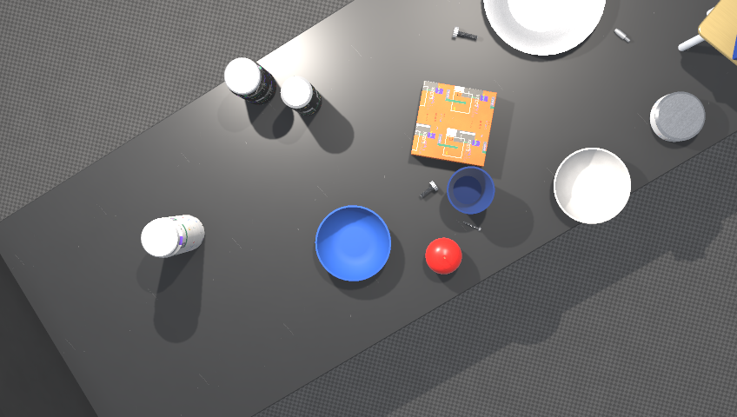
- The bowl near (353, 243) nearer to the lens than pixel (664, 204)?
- yes
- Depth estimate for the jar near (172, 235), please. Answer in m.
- ~1.16 metres
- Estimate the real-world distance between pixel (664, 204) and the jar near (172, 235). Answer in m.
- ~1.45 metres
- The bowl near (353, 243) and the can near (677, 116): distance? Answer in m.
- ~0.61 metres
